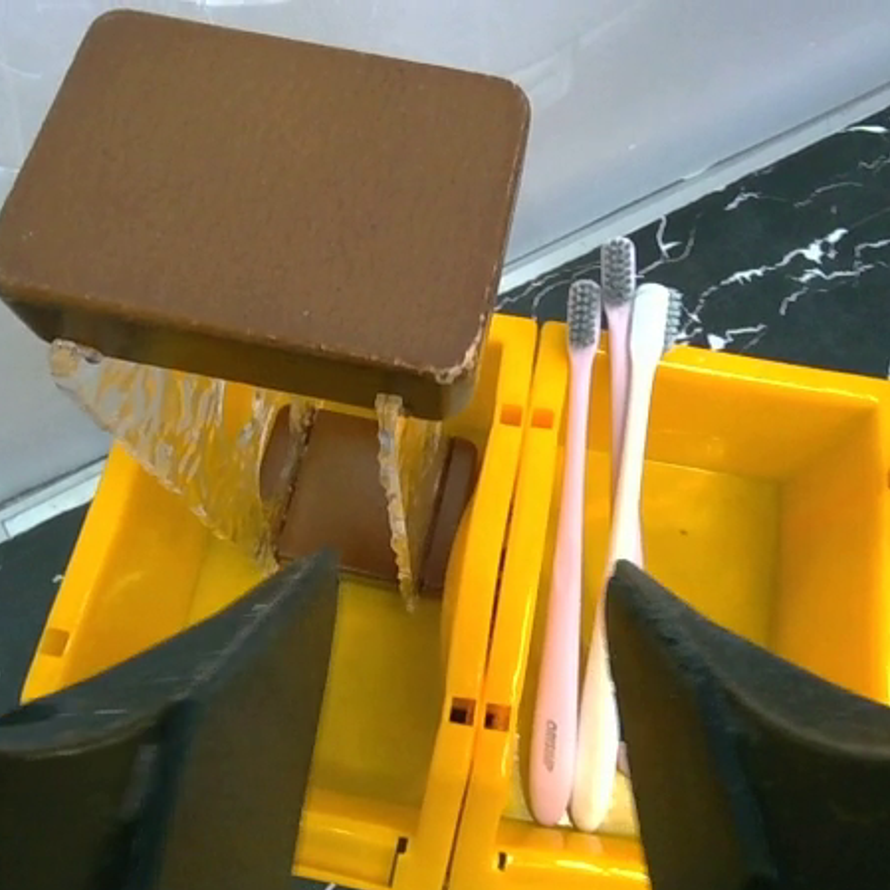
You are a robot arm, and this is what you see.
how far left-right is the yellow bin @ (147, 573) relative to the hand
0.100 m to the left, roughly.
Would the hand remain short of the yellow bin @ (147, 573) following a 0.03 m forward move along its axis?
Yes
